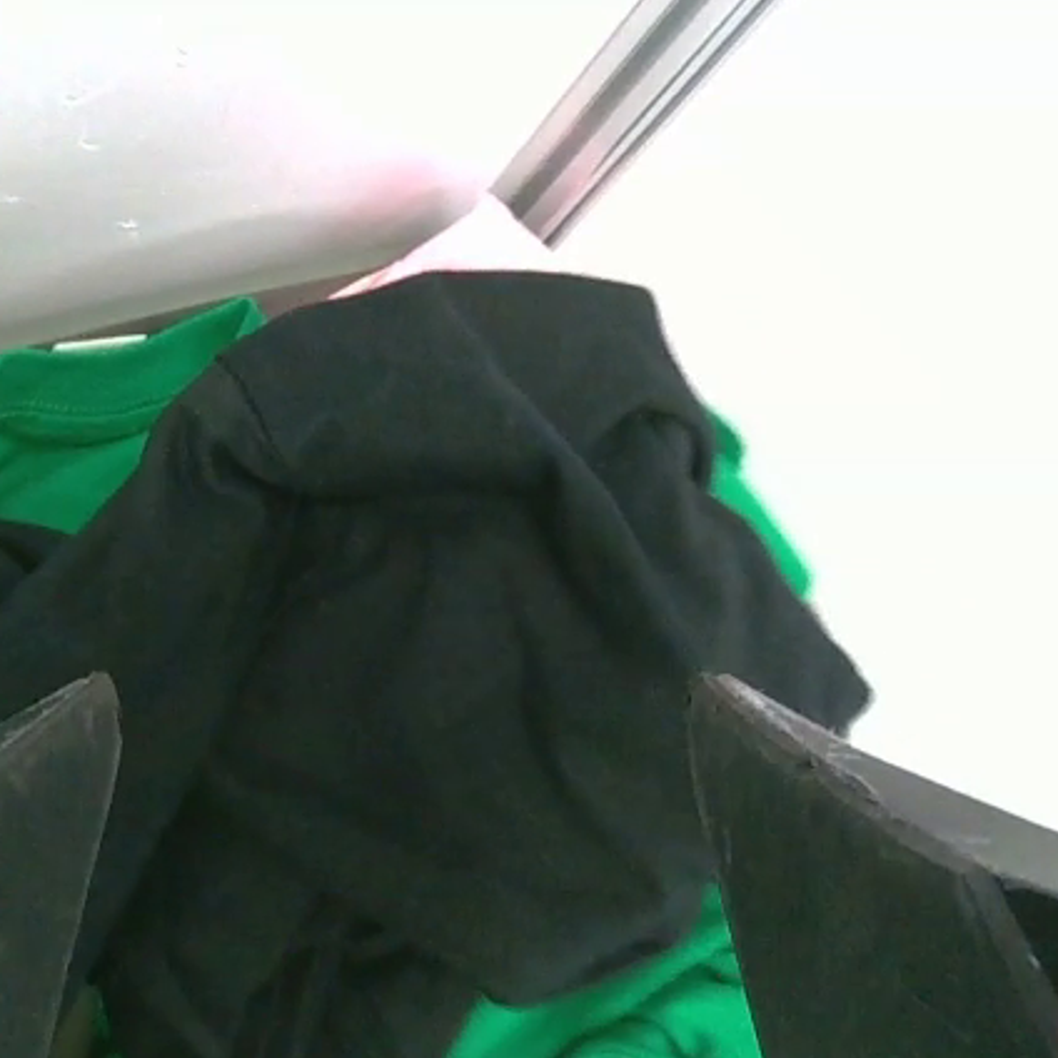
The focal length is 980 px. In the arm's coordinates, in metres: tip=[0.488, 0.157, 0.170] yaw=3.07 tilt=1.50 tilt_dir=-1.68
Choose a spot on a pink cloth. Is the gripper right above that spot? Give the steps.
Pink cloth: pixel (487, 238)
Where the gripper would land: (236, 822)
Error right in the picture ≈ 0.071 m
Error up in the picture ≈ 0.232 m
Picture right, in the arm's axes = (cos(yaw), sin(yaw)) = (cos(3.07), sin(3.07)) = (-0.997, 0.072)
Picture up, in the arm's axes = (-sin(yaw), cos(yaw)) = (-0.072, -0.997)
Move = error right × picture right + error up × picture up = 0.071 × (-0.997, 0.072) + 0.232 × (-0.072, -0.997) = (-0.087, -0.226) m
Goal = tip + move = (0.488, 0.157) + (-0.087, -0.226) = (0.401, -0.069) m
Length of the move = √((-0.087)² + (-0.226)²) = 0.242 m
Lined up (within 0.02 m)? 0.242 ≥ 0.02, so no
